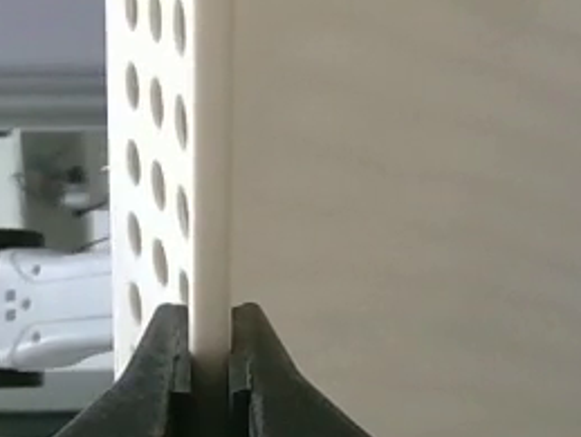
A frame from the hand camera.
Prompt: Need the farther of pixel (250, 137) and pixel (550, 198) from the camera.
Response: pixel (550, 198)

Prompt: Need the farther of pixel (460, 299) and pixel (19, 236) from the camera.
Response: pixel (19, 236)

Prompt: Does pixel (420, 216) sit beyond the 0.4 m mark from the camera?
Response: No.

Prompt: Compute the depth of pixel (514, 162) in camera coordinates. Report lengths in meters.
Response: 0.229

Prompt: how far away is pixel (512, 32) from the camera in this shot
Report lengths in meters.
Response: 0.217

